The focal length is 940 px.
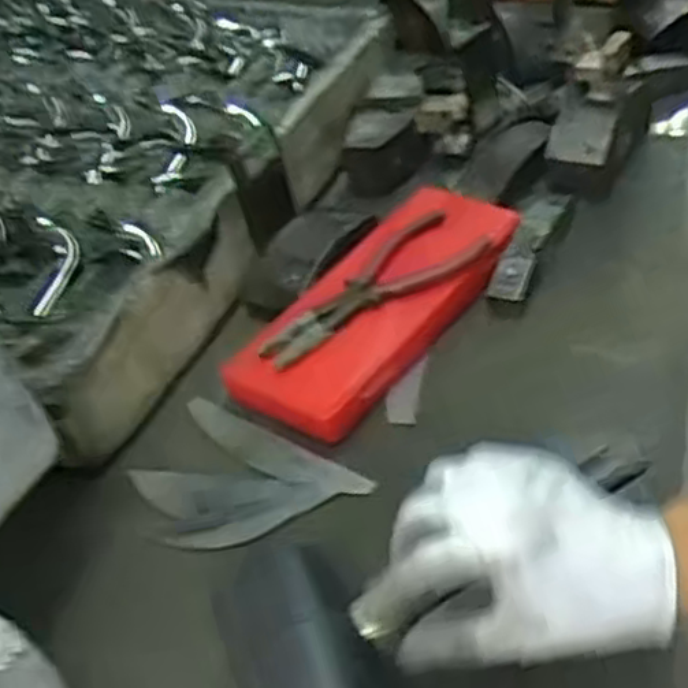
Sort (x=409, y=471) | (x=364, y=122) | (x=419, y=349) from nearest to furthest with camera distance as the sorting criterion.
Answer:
1. (x=409, y=471)
2. (x=419, y=349)
3. (x=364, y=122)

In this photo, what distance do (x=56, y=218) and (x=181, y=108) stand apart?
0.152 metres

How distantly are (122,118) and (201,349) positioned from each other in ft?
0.820

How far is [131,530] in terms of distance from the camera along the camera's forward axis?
1.985 ft

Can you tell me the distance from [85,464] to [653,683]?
1.272 feet

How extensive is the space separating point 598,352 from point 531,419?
71 mm

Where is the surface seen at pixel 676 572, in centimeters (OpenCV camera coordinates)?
(14.1, 9.7, 38.0)

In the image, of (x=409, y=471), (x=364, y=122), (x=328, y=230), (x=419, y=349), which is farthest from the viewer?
(x=364, y=122)

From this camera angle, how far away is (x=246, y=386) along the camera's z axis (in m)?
0.642

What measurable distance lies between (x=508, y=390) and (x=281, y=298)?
0.642ft

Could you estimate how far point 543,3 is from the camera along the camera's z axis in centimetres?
111.7

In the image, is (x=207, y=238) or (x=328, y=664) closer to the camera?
(x=328, y=664)

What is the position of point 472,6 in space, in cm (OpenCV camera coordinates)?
(12.5, -31.9, 92.3)

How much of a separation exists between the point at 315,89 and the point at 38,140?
23.4 cm

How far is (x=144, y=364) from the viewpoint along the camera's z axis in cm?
65.8

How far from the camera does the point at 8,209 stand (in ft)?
2.464

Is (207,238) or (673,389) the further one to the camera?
(207,238)

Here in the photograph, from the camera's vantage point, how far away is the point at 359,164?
0.821 m

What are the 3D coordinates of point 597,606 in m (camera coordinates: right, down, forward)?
(0.106, 0.110, 0.376)

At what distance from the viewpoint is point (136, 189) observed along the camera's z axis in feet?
2.547

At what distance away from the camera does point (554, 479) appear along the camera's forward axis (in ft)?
1.364

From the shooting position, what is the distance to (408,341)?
26.36 inches
